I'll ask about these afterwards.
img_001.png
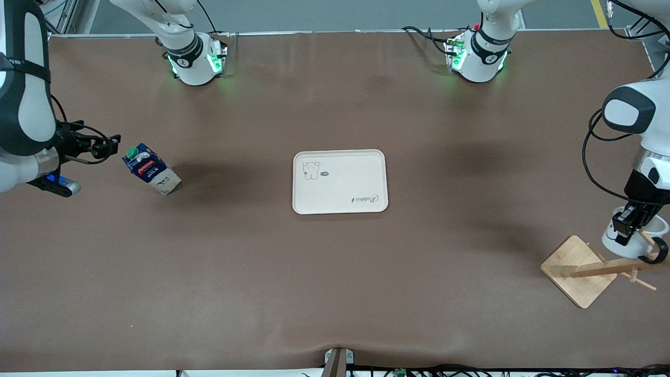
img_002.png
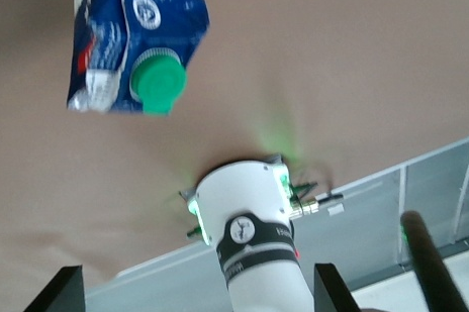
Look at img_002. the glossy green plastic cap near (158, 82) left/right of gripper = Left
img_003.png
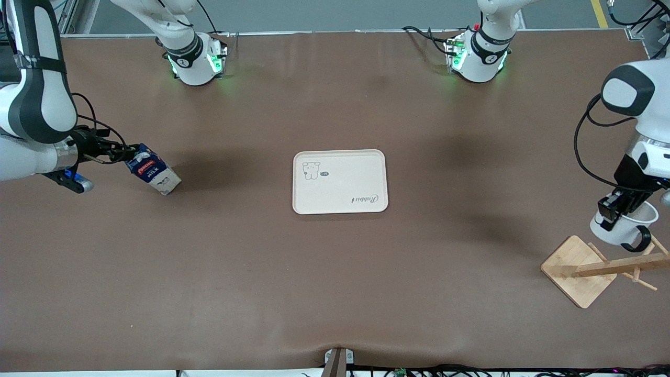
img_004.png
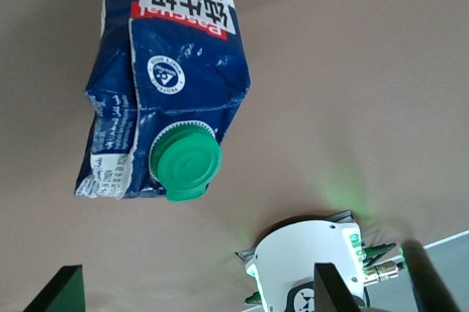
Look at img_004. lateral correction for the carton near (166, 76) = Left
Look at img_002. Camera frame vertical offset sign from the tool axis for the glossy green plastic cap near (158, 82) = Up
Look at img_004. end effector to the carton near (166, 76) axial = 0.009 meters
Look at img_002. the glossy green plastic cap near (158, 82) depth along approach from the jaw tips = 0.066 meters
